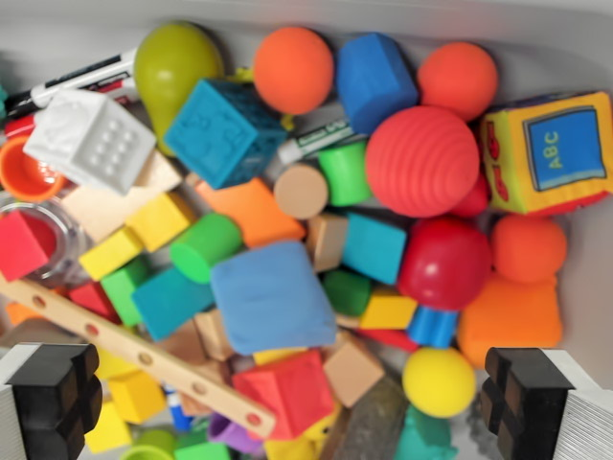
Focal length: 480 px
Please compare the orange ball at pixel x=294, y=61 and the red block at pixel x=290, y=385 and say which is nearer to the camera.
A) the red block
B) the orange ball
B) the orange ball
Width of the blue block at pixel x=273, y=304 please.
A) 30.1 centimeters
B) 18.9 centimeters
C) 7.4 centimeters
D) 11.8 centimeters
C) 7.4 centimeters
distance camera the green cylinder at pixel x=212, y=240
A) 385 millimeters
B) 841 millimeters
A) 385 millimeters
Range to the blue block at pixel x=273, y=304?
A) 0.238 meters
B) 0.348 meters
B) 0.348 meters
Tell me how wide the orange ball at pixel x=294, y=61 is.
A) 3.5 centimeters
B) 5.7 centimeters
B) 5.7 centimeters
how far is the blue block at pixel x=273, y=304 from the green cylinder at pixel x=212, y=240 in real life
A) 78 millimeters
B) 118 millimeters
A) 78 millimeters
